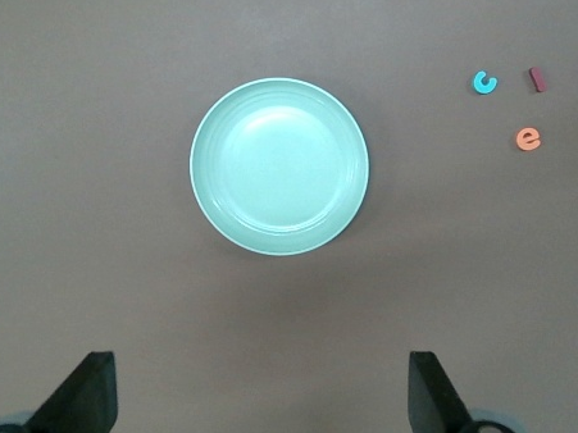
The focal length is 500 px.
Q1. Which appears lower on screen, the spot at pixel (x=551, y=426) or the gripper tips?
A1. the spot at pixel (x=551, y=426)

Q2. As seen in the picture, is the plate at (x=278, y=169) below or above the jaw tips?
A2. above

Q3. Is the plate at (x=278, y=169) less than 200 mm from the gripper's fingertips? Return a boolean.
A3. false

